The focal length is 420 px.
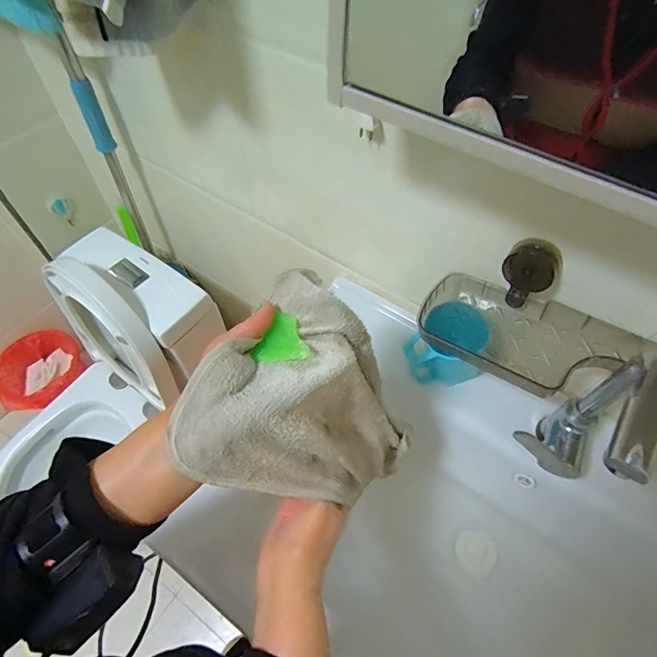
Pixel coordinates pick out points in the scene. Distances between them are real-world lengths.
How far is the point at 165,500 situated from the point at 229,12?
22.01 inches

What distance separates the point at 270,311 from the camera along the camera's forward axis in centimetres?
35.5

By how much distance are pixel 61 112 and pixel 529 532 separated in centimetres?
125.7

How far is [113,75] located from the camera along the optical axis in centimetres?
74.3

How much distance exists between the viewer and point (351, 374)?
1.202ft

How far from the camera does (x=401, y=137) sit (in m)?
0.49

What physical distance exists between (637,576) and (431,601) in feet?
0.88

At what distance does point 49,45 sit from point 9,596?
1.01 metres

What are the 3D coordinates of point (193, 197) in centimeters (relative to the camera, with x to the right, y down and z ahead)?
(-32.4, -31.3, 100.6)

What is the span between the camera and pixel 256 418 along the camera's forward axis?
309mm

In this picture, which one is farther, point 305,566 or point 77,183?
point 77,183

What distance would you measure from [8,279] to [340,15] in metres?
1.36

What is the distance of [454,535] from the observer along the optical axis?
63.9cm

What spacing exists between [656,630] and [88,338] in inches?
45.55

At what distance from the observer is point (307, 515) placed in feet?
1.15

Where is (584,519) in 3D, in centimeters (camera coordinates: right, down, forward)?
(34.9, 26.1, 57.2)

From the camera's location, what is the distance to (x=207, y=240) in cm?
115.5

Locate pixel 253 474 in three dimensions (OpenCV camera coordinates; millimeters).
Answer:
(-58, 112, 322)

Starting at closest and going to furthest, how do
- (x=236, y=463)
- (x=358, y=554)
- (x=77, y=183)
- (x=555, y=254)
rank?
(x=236, y=463) < (x=555, y=254) < (x=358, y=554) < (x=77, y=183)

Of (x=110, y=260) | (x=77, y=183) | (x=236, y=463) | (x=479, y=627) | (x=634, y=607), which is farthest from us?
(x=77, y=183)

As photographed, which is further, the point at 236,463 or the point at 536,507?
the point at 536,507

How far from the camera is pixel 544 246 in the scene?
18.15 inches

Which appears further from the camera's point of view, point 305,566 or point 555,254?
point 555,254
